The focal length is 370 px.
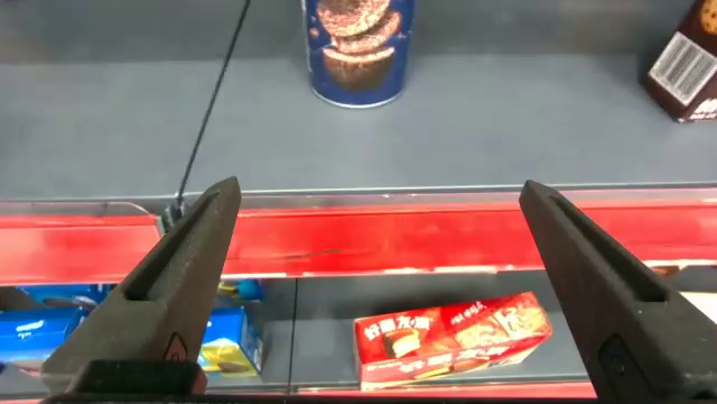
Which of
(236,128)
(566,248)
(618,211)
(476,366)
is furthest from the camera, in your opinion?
(476,366)

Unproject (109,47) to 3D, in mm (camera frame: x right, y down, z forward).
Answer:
(-191, -119, 278)

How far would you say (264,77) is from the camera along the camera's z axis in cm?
25.6

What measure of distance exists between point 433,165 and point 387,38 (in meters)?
0.075

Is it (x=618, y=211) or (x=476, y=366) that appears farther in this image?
(x=476, y=366)

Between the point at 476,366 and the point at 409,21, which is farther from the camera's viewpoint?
the point at 476,366

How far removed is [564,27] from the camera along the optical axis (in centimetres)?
29.2

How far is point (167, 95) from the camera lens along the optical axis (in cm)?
24.5

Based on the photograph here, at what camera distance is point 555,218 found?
10.1cm

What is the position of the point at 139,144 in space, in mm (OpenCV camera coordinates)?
(-130, -35, 217)

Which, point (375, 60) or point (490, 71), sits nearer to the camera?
point (375, 60)

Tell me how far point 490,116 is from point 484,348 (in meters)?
0.335

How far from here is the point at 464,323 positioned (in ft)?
1.509

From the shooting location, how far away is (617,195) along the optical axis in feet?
0.622

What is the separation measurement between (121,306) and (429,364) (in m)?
0.451

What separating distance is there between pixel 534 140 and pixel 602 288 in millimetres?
154

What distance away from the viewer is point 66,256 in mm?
194

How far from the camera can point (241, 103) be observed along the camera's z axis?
0.785 feet

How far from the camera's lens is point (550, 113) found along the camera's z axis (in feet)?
0.758

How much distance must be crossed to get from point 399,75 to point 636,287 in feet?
0.595

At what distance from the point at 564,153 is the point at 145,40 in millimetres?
312

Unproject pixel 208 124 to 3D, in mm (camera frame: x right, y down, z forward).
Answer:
(-93, -49, 228)

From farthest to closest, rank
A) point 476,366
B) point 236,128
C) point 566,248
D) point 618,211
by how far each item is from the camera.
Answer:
1. point 476,366
2. point 236,128
3. point 618,211
4. point 566,248
